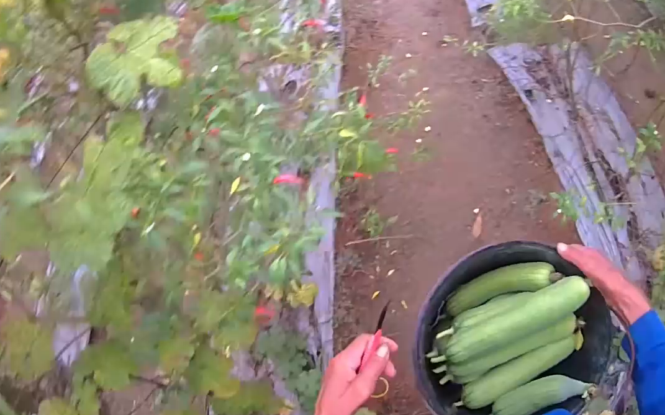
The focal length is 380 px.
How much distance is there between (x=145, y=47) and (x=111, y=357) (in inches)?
18.88

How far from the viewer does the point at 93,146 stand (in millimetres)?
472

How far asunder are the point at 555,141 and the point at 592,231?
18.18 inches

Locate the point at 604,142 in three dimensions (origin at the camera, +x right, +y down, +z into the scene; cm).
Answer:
(125.6, -28.0, 141.1)

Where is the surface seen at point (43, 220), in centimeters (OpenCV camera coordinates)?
(-41.5, 2.6, 43.2)

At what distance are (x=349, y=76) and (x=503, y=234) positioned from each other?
124.9 centimetres

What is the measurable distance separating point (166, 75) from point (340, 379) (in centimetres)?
44.7

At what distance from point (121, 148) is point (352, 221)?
123.8 centimetres

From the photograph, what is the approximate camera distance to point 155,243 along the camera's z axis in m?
0.463

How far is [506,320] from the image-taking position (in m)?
0.482

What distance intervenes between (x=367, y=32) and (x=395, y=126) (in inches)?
64.17

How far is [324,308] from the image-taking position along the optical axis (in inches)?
55.50

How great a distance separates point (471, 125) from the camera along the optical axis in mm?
1825

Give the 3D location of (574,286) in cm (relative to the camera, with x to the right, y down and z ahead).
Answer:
(34.4, 11.9, 45.7)

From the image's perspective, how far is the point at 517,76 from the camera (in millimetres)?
1769

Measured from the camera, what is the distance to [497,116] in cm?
175.5

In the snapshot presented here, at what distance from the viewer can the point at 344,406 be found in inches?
16.05

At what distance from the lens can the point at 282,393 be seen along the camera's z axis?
135.2 cm
